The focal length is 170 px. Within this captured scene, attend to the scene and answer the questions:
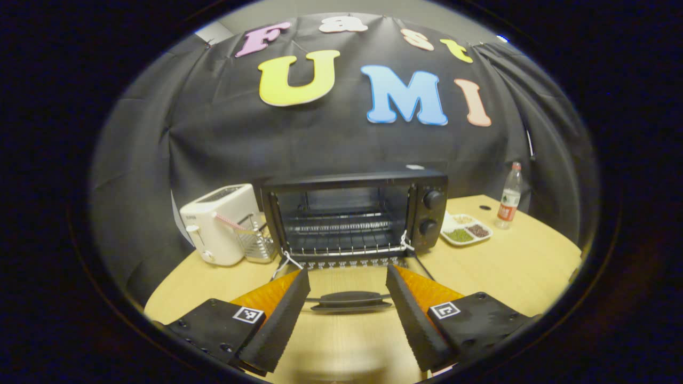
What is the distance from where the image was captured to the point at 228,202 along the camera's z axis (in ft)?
1.10

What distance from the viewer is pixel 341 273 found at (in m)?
0.33

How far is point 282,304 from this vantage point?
82 millimetres

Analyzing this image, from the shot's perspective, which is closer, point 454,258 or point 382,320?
point 382,320

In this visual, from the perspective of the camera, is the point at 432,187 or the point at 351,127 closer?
the point at 432,187

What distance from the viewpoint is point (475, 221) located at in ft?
1.38

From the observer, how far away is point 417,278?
11.2 centimetres

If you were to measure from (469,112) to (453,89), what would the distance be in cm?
14.7

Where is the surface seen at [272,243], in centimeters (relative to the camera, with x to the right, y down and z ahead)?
(-17.2, 13.4, 38.8)

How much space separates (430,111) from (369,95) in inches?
10.75

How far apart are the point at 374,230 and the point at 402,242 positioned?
0.405 ft

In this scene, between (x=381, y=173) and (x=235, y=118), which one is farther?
(x=235, y=118)

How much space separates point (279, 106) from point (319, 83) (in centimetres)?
18.5

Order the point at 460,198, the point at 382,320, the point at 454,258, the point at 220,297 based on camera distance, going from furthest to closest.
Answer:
1. the point at 460,198
2. the point at 454,258
3. the point at 220,297
4. the point at 382,320

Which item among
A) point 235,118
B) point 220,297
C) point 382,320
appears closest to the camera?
point 382,320

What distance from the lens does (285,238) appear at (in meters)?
0.35

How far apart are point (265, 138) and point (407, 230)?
0.58 meters

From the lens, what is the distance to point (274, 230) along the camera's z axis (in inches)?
13.13

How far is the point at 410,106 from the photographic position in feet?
1.83

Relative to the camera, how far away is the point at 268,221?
32.6cm

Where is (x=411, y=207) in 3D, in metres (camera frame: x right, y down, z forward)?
(0.138, 0.025, 0.317)

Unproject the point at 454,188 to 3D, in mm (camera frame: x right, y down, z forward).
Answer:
(528, -41, 677)

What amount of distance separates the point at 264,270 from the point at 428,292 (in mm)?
374
